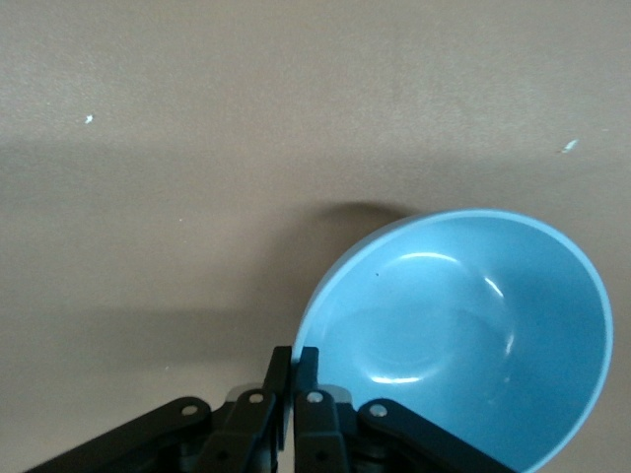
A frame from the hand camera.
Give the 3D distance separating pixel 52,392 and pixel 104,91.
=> about 15.1 centimeters
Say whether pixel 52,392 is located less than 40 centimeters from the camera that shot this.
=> yep
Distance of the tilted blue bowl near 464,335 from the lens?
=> about 18.8 centimeters
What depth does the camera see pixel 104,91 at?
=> about 16.2 centimeters
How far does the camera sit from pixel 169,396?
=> about 20.1 centimeters
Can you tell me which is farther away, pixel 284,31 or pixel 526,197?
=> pixel 526,197
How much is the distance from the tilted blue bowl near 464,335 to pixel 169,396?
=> about 15.6 centimeters
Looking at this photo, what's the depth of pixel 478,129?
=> about 18.5 centimeters
